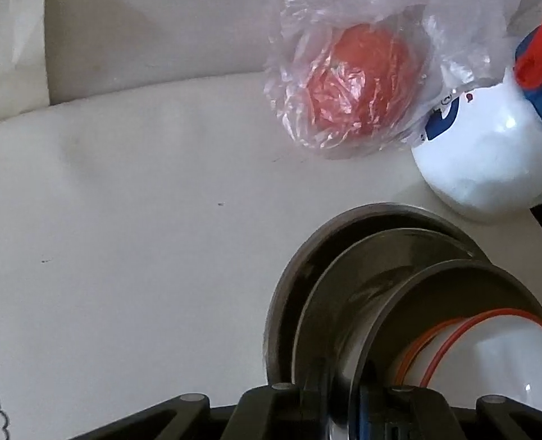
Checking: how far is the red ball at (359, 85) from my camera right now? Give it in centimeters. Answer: 20.8 centimetres
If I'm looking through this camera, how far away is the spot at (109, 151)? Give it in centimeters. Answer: 21.0 centimetres
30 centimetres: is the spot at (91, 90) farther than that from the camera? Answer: no
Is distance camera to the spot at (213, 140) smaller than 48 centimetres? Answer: yes
